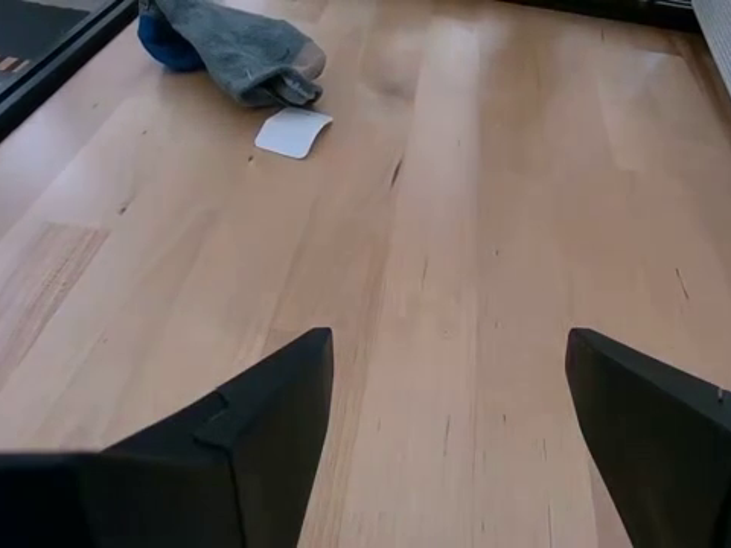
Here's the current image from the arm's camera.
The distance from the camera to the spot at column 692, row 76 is 41.0 cm.
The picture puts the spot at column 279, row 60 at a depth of 33.6 cm.
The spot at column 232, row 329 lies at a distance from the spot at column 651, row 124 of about 33.7 cm.
